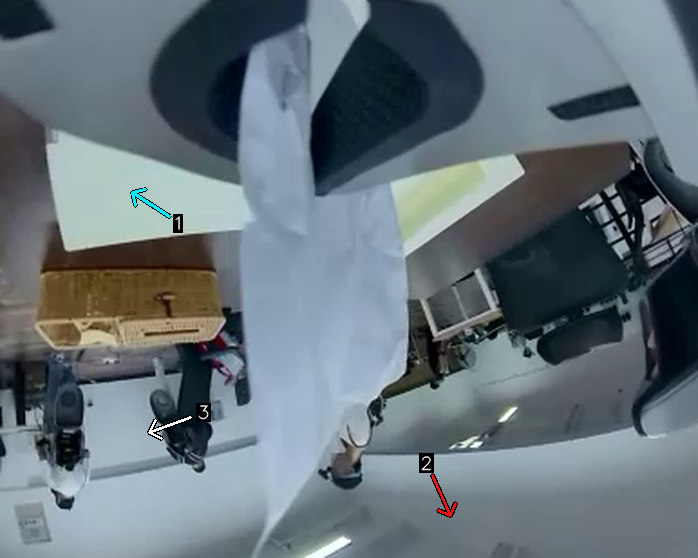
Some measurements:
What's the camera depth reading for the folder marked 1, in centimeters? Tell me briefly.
Roughly 25.9 cm from the viewpoint.
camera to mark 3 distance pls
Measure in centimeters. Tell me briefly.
Maybe 283.5 cm.
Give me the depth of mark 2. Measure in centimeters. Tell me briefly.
I'd estimate 267.6 cm.
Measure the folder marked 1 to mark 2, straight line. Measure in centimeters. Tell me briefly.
Around 426.0 cm, point to point.
